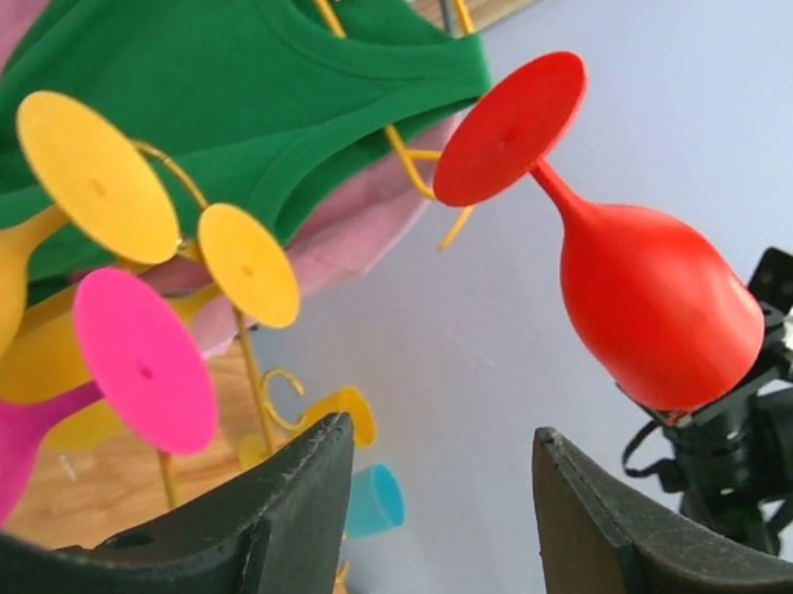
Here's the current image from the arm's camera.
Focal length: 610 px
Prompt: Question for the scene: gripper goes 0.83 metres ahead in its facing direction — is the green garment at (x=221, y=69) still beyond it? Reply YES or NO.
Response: NO

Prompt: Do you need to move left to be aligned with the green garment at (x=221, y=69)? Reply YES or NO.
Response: YES

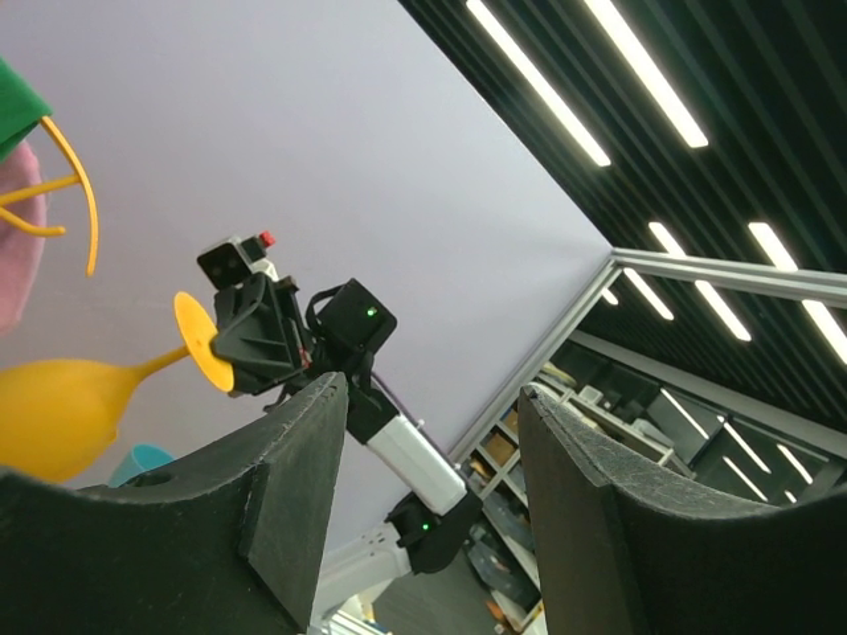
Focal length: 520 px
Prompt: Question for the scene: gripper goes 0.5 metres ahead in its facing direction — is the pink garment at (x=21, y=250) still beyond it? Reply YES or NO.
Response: NO

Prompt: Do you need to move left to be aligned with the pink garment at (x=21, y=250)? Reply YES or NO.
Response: YES

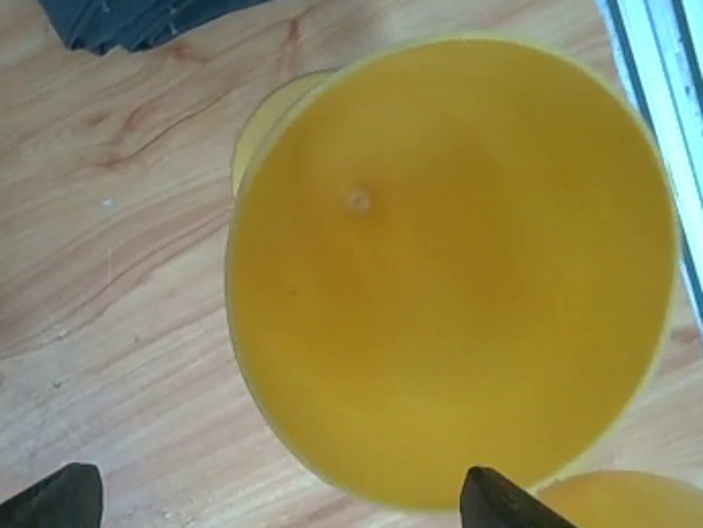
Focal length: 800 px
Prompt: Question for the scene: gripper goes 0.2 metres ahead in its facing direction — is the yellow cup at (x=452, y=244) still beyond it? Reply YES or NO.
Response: NO

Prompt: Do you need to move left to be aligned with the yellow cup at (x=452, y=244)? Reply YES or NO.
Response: NO

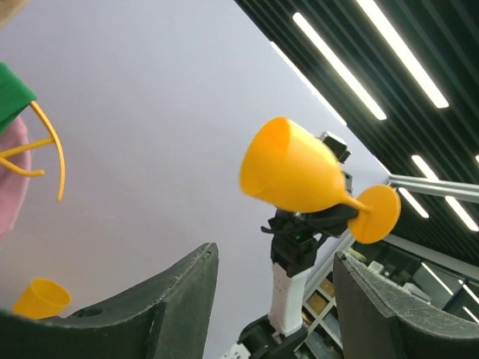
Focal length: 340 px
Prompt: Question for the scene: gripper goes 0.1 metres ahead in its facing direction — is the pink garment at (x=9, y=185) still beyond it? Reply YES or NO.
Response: YES

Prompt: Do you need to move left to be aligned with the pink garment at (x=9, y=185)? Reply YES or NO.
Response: YES

